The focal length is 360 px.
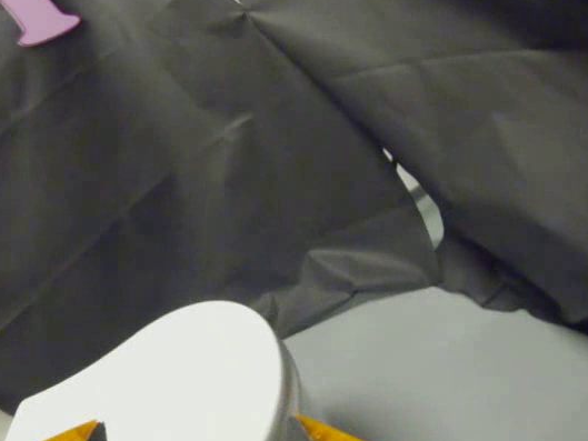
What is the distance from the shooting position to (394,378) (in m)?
0.646

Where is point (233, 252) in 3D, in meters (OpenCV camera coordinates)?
(-0.163, 0.100, 0.964)

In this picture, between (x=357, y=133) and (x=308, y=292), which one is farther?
(x=308, y=292)

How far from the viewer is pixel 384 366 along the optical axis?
69.7 centimetres

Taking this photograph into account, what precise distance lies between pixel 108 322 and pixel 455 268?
960mm

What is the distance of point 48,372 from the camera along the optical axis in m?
0.818

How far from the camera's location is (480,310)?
0.700 m

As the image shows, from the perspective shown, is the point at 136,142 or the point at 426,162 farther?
the point at 136,142

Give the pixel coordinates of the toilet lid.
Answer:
(178, 422)

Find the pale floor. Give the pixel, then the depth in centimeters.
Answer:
[479, 391], 50.7 centimeters

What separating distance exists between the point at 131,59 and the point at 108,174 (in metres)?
0.347

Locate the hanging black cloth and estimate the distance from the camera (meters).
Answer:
(167, 156), 0.844 meters

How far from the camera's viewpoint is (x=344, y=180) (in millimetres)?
898

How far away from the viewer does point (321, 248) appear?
98.2 centimetres

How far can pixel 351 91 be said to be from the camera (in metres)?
0.650

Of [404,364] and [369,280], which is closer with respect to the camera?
[404,364]

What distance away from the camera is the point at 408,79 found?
1.660ft

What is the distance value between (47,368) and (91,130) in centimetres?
83.1

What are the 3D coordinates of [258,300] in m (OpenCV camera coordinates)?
(-0.100, 0.266, 1.016)

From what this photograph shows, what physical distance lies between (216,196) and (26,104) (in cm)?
56.2
